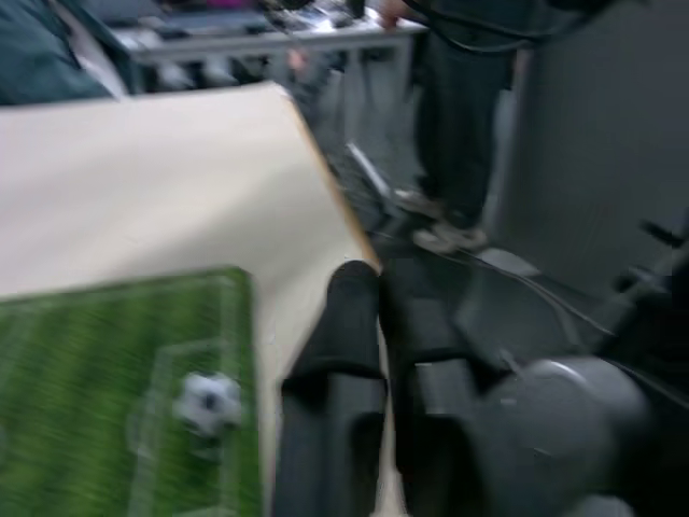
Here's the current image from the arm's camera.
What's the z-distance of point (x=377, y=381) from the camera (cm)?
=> Roughly 6.9 centimetres.
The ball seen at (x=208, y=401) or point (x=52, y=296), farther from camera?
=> Point (x=52, y=296).
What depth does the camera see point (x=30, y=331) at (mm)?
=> Roughly 211 millimetres.
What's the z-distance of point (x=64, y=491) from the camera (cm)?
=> Roughly 14.3 centimetres.
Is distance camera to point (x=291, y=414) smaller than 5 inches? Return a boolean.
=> True
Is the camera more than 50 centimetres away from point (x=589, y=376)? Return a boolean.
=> False
